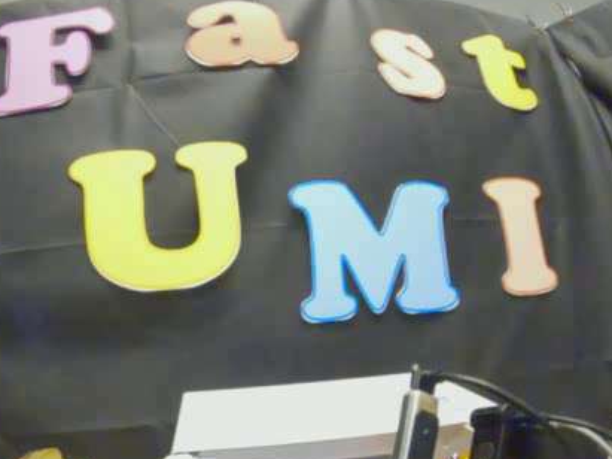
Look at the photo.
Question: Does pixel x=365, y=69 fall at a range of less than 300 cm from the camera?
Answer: Yes

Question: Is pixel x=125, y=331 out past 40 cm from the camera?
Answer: Yes

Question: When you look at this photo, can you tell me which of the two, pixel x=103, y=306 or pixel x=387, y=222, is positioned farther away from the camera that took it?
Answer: Pixel x=387, y=222

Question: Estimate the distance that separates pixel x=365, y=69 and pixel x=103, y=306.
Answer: 88.4 cm

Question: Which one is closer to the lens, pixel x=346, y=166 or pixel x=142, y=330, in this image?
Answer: Pixel x=142, y=330

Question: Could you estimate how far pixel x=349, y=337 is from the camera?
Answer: 96.0 cm

